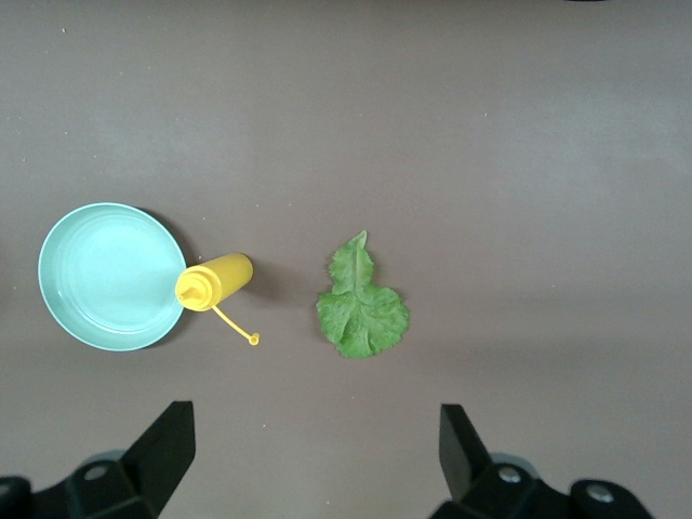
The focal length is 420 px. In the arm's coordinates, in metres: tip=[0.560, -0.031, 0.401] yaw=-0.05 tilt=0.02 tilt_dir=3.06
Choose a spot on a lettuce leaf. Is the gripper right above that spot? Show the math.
Lettuce leaf: pixel (362, 303)
Spot straight below the gripper: (344, 272)
Error right in the picture ≈ 0.023 m
Error up in the picture ≈ -0.042 m
Picture right, in the arm's axes = (cos(yaw), sin(yaw)) = (cos(-0.05), sin(-0.05)) = (0.999, -0.050)
Picture up, in the arm's axes = (-sin(yaw), cos(yaw)) = (0.050, 0.999)
Move = error right · picture right + error up · picture up = 0.023 · (0.999, -0.050) + (-0.042) · (0.050, 0.999) = (0.021, -0.043) m
Goal = tip + move = (0.560, -0.031) + (0.021, -0.043) = (0.581, -0.074) m
Distance to move = √(0.021² + (-0.043)²) = 0.048 m
Lined up (within 0.02 m)? 0.048 ≥ 0.02, so no
